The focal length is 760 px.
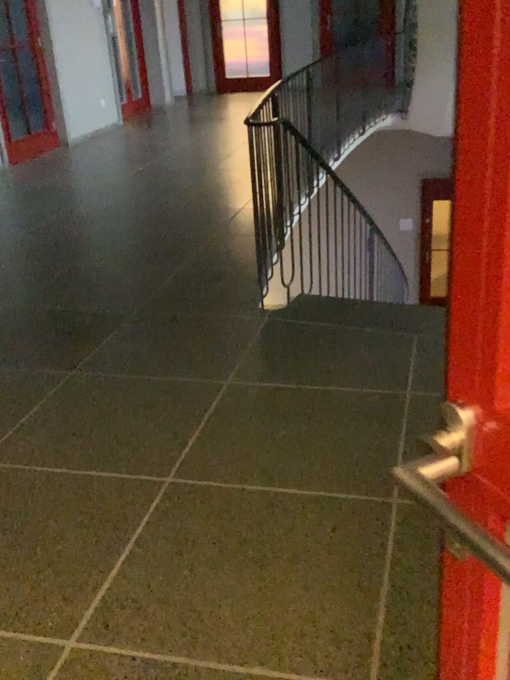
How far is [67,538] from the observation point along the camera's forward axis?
221 centimetres

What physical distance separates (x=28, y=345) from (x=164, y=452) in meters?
1.22

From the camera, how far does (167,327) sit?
3.60m

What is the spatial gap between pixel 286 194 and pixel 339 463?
1562 mm

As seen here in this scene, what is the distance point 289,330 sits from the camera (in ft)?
11.4

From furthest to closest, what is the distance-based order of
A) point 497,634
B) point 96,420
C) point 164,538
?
point 96,420
point 164,538
point 497,634

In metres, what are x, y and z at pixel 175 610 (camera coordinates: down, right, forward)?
(0.68, -0.20, 1.92)

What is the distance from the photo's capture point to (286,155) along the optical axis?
12.0 ft

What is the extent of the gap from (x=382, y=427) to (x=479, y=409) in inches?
82.2

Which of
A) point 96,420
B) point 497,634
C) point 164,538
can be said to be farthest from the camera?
point 96,420

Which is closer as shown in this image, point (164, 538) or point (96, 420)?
point (164, 538)

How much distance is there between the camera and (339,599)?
1.91 m

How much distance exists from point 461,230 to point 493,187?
55 millimetres

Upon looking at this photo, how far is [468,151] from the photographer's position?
55 centimetres

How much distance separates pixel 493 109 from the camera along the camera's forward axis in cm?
51

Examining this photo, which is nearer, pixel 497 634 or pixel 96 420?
pixel 497 634

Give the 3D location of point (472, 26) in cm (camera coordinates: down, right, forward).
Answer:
(-21, 15, 50)

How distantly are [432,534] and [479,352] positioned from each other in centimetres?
156

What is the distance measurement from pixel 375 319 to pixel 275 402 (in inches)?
33.7

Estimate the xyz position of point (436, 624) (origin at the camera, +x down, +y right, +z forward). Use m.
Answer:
(0.54, 0.34, 1.45)

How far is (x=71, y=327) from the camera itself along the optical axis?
12.0 ft

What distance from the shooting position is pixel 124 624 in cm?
189
